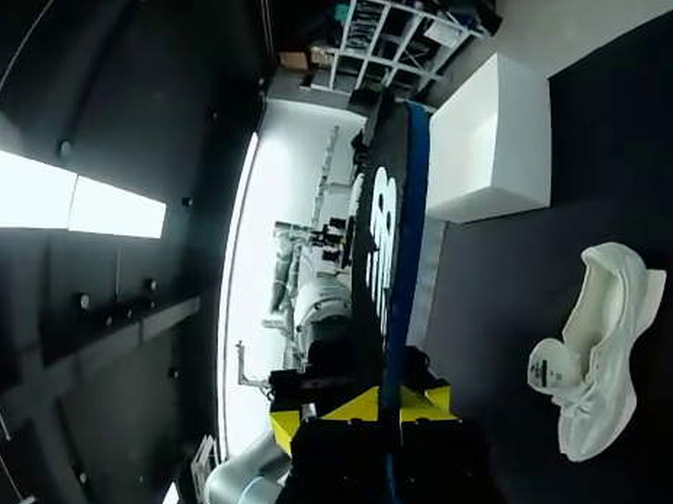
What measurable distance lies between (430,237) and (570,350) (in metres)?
0.806

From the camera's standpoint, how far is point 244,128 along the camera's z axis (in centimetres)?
477.1

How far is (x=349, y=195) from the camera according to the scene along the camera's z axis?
4.379m

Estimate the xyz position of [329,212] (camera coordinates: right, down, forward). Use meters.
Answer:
(-0.114, -0.575, 4.475)

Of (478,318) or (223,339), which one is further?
(223,339)

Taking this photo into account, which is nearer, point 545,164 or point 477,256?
point 545,164

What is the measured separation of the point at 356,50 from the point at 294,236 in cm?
309.0

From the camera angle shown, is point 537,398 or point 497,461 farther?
point 497,461

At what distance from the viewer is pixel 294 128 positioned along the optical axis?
4.854 meters

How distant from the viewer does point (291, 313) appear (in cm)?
154.6

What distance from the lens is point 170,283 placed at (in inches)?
171.11

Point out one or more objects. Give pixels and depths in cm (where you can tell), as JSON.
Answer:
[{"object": "shoe", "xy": [593, 349], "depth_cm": 21.0}, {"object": "insole", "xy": [384, 231]}]

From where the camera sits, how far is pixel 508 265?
56.5 cm

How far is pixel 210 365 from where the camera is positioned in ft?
15.700

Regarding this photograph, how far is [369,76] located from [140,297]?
4711mm

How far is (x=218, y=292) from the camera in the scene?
4.770 meters

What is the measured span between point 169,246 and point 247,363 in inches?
90.62

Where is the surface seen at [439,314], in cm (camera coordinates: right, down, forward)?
(30.5, 18.6, 86.0)
